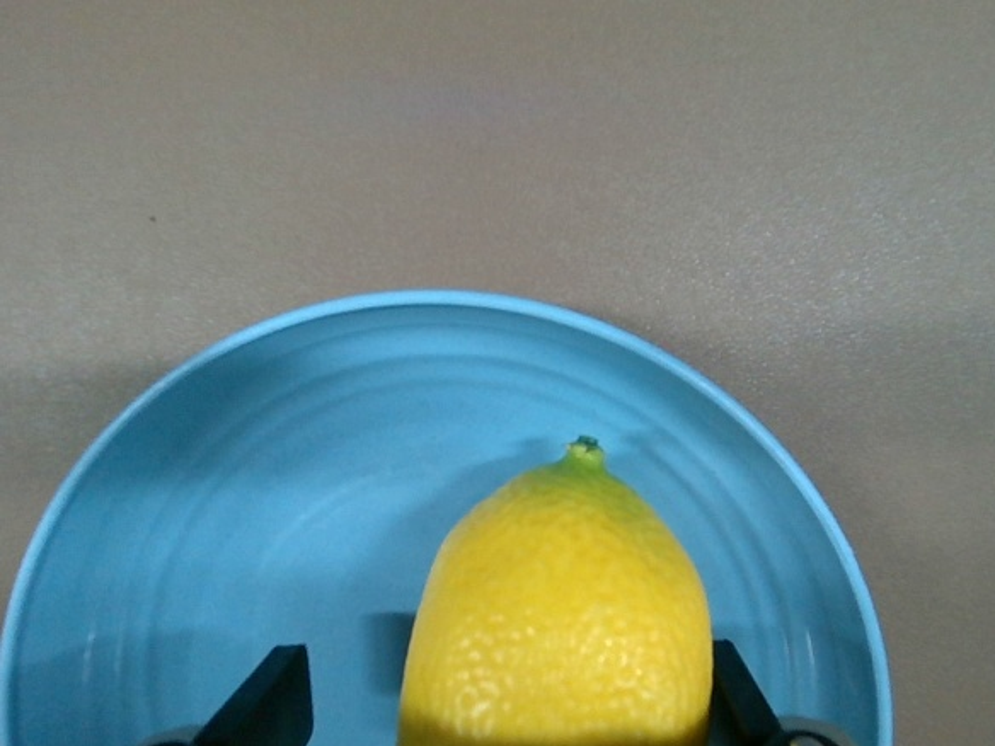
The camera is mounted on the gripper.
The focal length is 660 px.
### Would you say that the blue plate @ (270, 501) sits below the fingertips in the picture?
no

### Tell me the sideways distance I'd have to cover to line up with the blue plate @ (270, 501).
5.6 cm left

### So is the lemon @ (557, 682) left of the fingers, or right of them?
right

